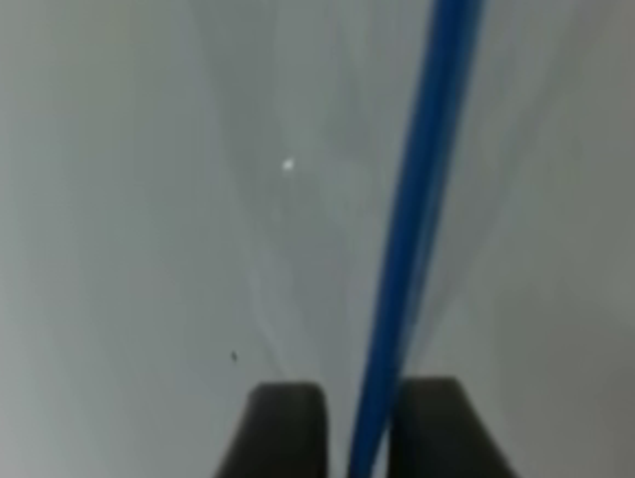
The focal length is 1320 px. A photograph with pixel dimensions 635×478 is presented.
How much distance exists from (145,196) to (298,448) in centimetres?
28.3

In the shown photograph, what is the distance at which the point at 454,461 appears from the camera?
0.105m

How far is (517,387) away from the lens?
26.2cm

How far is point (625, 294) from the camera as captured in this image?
0.228 m

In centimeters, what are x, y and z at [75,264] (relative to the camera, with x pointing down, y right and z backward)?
(0.8, -8.1, -44.6)

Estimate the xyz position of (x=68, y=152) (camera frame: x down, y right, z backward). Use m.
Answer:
(-0.028, -0.080, -0.425)

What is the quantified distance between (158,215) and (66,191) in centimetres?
6.6

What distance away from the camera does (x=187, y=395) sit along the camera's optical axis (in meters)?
0.395

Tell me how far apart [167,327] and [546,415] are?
164mm

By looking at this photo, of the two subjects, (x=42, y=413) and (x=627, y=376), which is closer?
(x=627, y=376)

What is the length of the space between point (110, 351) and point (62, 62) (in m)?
0.096

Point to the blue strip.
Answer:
[458,16]

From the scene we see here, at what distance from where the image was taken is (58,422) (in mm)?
499

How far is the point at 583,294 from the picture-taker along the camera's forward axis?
0.237 m

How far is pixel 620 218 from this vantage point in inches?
8.79

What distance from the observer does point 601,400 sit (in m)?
0.241
